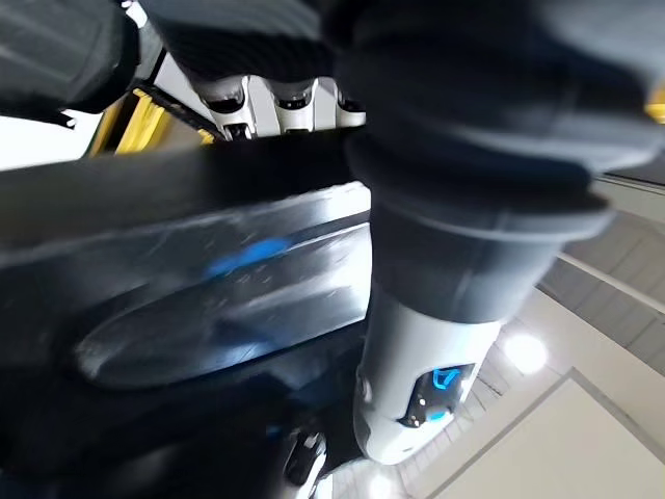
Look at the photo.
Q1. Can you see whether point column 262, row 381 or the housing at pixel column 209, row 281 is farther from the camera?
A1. Point column 262, row 381.

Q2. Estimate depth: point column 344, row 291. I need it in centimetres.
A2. ~13 centimetres.

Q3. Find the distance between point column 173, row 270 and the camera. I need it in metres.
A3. ~0.09 metres.

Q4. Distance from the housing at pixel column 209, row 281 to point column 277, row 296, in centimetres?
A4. ~3 centimetres.

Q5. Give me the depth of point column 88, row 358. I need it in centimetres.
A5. ~9 centimetres.

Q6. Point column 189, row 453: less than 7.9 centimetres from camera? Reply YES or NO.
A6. NO.

